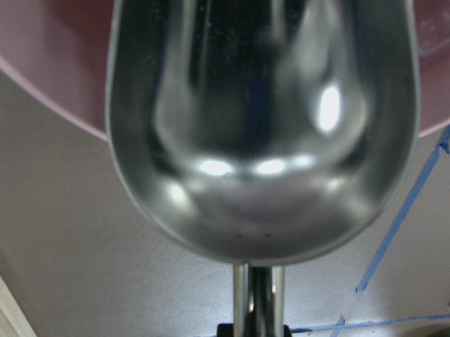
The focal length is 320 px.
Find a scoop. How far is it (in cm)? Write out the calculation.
Position in the image: (263, 119)
Endpoints: (117, 168), (403, 168)
Size in pixels = 403 - 117 = 286 px
True size ≈ 9.3 cm
Distance = focal length × true size / size in pixels = 320 × 9.3 / 286 = 10.4 cm
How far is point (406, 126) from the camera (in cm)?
10.8
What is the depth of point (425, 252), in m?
0.339
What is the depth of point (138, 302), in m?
0.315
